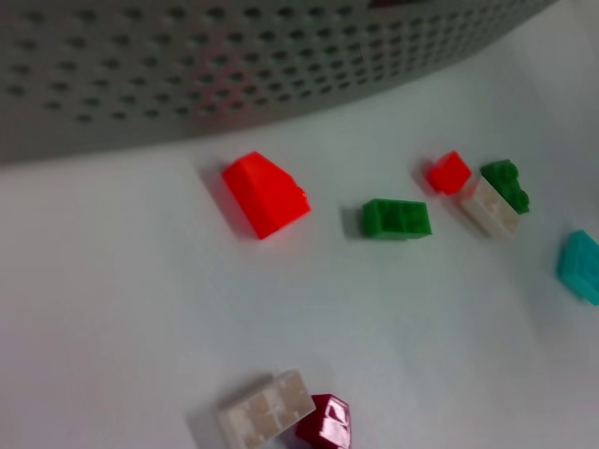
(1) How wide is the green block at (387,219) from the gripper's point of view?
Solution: 1.8 cm
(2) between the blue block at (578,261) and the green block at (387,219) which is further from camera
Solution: The blue block
